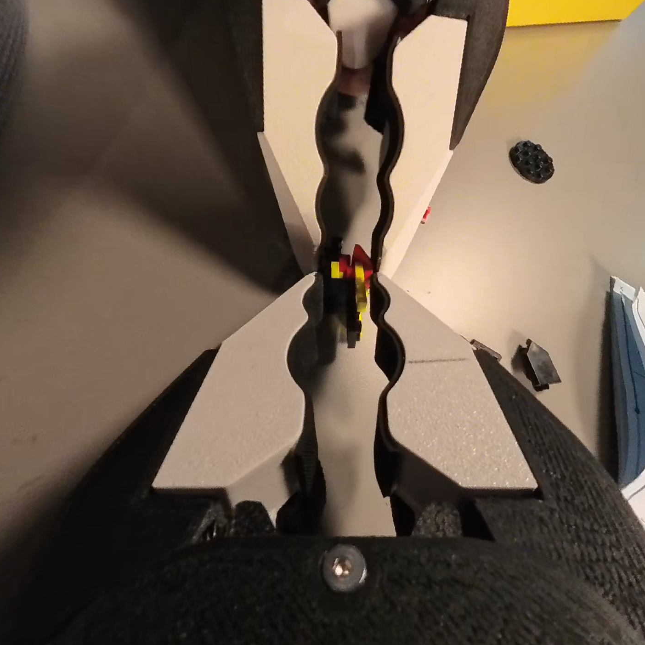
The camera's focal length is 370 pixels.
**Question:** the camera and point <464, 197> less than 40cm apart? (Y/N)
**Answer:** Y

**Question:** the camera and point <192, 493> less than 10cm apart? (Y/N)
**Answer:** Y

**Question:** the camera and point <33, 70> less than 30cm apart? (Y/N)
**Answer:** Y

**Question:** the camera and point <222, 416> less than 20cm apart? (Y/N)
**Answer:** Y

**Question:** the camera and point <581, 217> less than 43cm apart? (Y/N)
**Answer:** Y

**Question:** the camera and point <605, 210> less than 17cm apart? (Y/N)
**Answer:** N

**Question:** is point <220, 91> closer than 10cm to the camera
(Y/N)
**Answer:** N

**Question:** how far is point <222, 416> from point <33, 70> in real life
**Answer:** Around 18.8cm.

